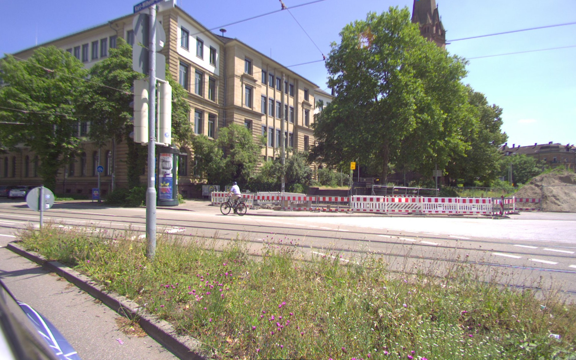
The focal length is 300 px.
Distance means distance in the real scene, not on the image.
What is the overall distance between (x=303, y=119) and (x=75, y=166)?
33.3m

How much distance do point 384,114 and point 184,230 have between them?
26816 mm

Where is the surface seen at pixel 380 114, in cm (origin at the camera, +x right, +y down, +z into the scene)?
(1042, -671, 3217)

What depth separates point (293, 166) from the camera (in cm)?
2665

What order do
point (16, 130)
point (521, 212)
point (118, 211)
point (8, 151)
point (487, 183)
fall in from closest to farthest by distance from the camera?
point (118, 211)
point (521, 212)
point (16, 130)
point (8, 151)
point (487, 183)

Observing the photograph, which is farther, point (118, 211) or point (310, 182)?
point (310, 182)

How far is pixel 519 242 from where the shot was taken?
8.50 meters

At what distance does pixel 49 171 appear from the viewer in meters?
28.8

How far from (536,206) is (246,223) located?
2616 cm

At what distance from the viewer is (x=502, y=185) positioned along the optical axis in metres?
68.2

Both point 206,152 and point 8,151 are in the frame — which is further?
point 8,151

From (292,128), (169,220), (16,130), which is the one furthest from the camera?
(292,128)

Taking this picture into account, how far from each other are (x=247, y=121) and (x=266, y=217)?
2610 centimetres

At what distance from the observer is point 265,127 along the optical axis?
4389cm

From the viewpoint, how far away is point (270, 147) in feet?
147

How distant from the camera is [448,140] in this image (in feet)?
97.5

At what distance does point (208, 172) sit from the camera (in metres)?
31.4

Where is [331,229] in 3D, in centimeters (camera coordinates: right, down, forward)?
(175, 179, 1089)

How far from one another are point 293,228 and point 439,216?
36.3 feet

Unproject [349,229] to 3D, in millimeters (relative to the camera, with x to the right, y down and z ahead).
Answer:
(2410, 1818, 11035)

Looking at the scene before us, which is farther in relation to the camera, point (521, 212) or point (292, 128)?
point (292, 128)

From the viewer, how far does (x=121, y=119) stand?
21.6 m

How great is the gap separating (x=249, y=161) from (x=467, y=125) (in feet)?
78.8
